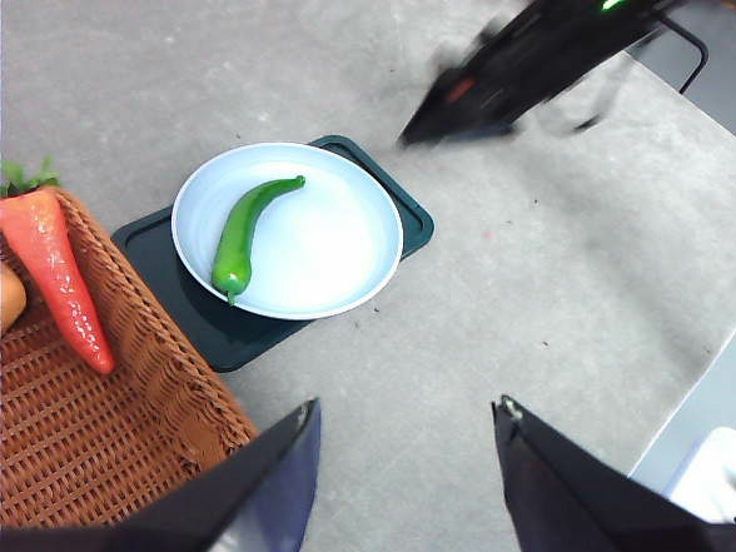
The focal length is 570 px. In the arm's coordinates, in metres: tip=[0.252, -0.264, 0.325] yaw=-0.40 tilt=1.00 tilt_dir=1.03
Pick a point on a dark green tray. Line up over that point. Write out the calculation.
Dark green tray: pixel (229, 337)
Going straight down, the gripper lands: below the image
Offset right in the image ~ -0.083 m
Offset up in the image ~ 0.189 m
Image right, in the arm's axes = (cos(yaw), sin(yaw)) = (cos(-0.40), sin(-0.40)) = (0.921, -0.389)
Image up, in the arm's axes = (-sin(yaw), cos(yaw)) = (0.389, 0.921)
Move = offset right * image right + offset up * image up = -0.083 * (0.921, -0.389) + 0.189 * (0.389, 0.921) = (-0.003, 0.206) m
Goal = tip + move = (0.252, -0.264) + (-0.003, 0.206) = (0.249, -0.058) m
Length of the move = sqrt((-0.003)**2 + 0.206**2) = 0.206 m
Lined up already (within 0.02 m)? 0.206 >= 0.02, so no
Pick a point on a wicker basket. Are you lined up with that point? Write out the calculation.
Wicker basket: pixel (95, 444)
Going straight down, the gripper lands: below the image
Offset right in the image ~ -0.152 m
Offset up in the image ~ 0.093 m
Image right, in the arm's axes = (cos(yaw), sin(yaw)) = (cos(-0.40), sin(-0.40)) = (0.921, -0.389)
Image up, in the arm's axes = (-sin(yaw), cos(yaw)) = (0.389, 0.921)
Move = offset right * image right + offset up * image up = -0.152 * (0.921, -0.389) + 0.093 * (0.389, 0.921) = (-0.104, 0.145) m
Goal = tip + move = (0.252, -0.264) + (-0.104, 0.145) = (0.148, -0.119) m
Length of the move = sqrt((-0.104)**2 + 0.145**2) = 0.178 m
Lined up (within 0.02 m)? 0.178 >= 0.02, so no
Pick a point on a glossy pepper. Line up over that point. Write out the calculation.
Glossy pepper: pixel (31, 218)
Going straight down, the gripper lands: below the image
Offset right in the image ~ -0.220 m
Offset up in the image ~ 0.224 m
Image right, in the arm's axes = (cos(yaw), sin(yaw)) = (cos(-0.40), sin(-0.40)) = (0.921, -0.389)
Image up, in the arm's axes = (-sin(yaw), cos(yaw)) = (0.389, 0.921)
Move = offset right * image right + offset up * image up = -0.220 * (0.921, -0.389) + 0.224 * (0.389, 0.921) = (-0.115, 0.292) m
Goal = tip + move = (0.252, -0.264) + (-0.115, 0.292) = (0.137, 0.028) m
Length of the move = sqrt((-0.115)**2 + 0.292**2) = 0.314 m
Lined up already (within 0.02 m)? 0.314 >= 0.02, so no
